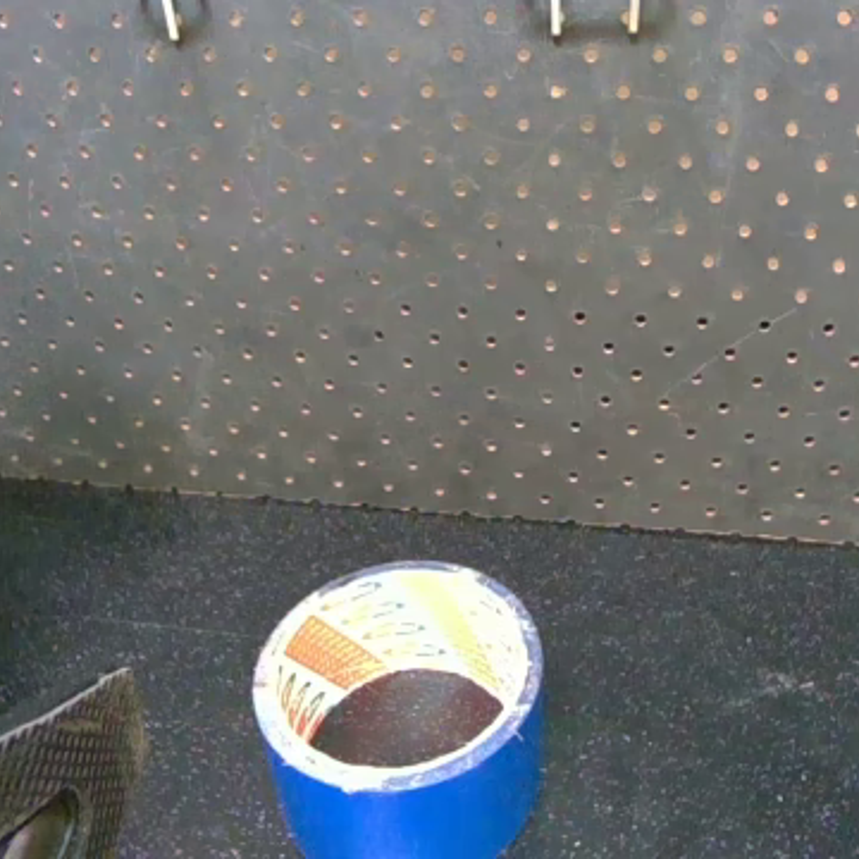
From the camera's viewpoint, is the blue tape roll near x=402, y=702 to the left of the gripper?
Yes

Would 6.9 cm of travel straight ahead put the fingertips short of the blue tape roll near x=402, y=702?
Yes

